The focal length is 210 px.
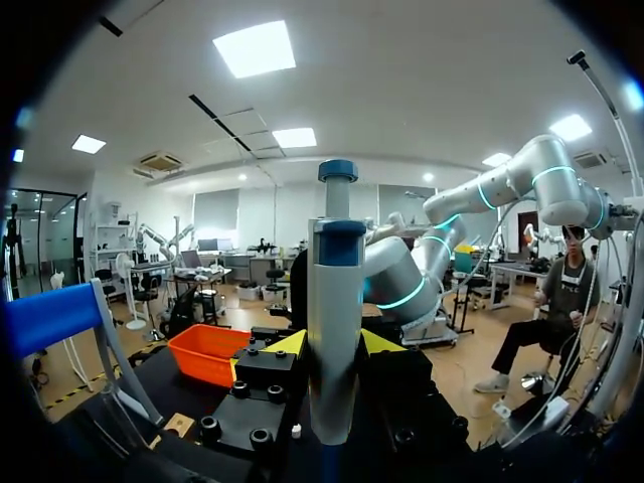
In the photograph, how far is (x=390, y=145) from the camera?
303.7cm

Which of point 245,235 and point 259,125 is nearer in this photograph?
point 259,125

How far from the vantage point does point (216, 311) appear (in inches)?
105.88

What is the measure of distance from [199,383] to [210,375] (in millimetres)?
45

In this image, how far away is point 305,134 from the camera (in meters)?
2.690

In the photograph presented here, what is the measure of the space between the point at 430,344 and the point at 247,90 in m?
3.250

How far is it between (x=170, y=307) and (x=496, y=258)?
5.824 m

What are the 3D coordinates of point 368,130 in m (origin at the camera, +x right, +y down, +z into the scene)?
(0.521, -1.699, 2.613)

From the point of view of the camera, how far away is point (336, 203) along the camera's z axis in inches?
3.66

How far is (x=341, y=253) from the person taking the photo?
0.086 m

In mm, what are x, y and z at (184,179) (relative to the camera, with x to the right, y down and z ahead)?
(-3263, -1605, 3731)

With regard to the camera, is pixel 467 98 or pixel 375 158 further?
pixel 375 158

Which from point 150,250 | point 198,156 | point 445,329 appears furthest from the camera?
point 150,250

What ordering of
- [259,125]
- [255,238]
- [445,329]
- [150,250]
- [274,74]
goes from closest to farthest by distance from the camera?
[274,74]
[445,329]
[259,125]
[150,250]
[255,238]

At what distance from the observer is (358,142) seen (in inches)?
119.18

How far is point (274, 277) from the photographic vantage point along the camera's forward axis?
133.00 inches

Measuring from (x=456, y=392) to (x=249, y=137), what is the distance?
3.801 m

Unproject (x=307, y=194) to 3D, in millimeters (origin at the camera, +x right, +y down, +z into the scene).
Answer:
(-588, -1395, 5079)

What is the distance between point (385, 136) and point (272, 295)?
122.04 inches

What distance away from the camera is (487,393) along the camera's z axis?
0.968 metres

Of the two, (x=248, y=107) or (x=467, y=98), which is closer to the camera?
(x=467, y=98)

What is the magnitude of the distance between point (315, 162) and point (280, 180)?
1427 millimetres

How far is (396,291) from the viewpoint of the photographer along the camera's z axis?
1.079 feet
